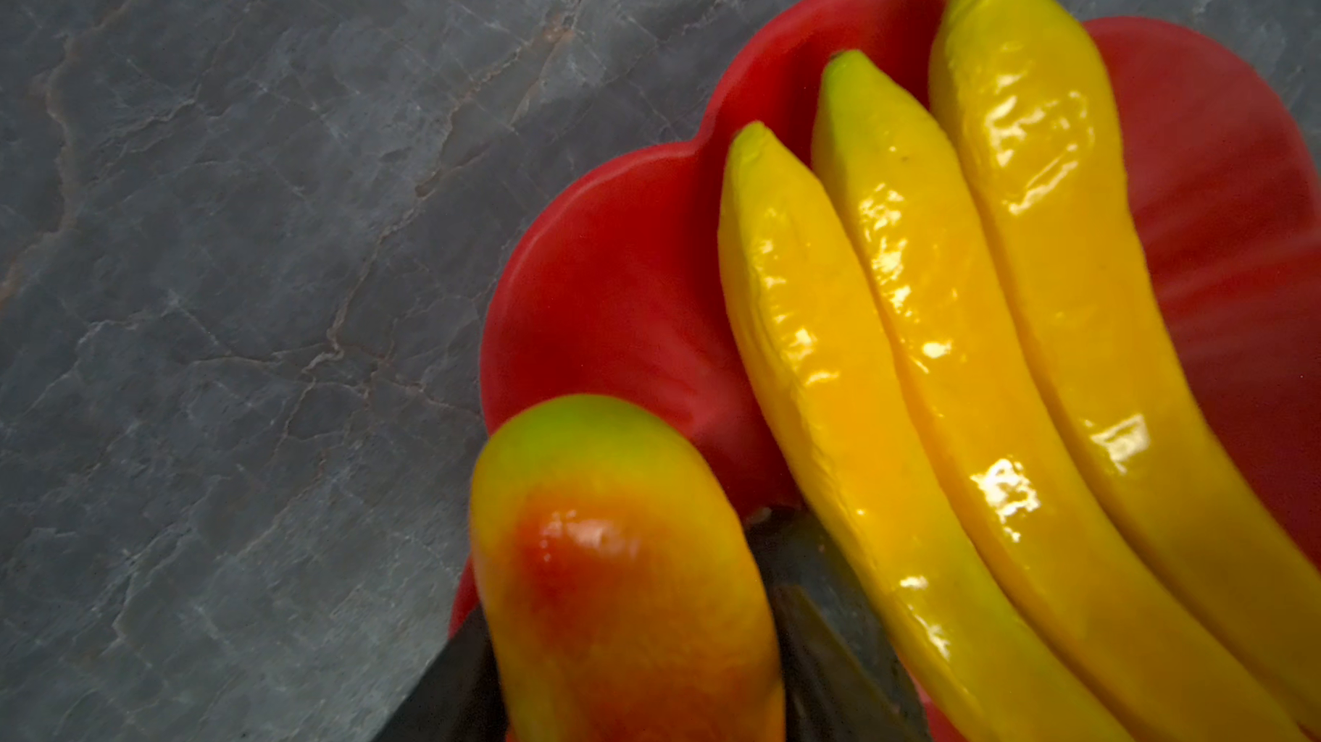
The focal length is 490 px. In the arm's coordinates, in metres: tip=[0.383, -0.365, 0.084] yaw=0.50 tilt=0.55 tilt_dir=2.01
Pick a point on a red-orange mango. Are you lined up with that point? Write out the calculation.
Red-orange mango: pixel (608, 554)
Going straight down, the gripper lands at: (626, 624)
Error right in the picture ≈ -0.003 m
Error up in the picture ≈ 0.021 m
Picture right, in the arm's axes = (cos(yaw), sin(yaw)) = (cos(0.50), sin(0.50)) = (0.878, 0.479)
Picture up, in the arm's axes = (-sin(yaw), cos(yaw)) = (-0.479, 0.878)
Move = error right × picture right + error up × picture up = -0.003 × (0.878, 0.479) + 0.021 × (-0.479, 0.878) = (-0.013, 0.017) m
Target = tip + move = (0.383, -0.365) + (-0.013, 0.017) = (0.370, -0.348) m
Length of the move = √((-0.013)² + 0.017²) = 0.021 m
Lined up (within 0.02 m)? 0.021 ≥ 0.02, so no
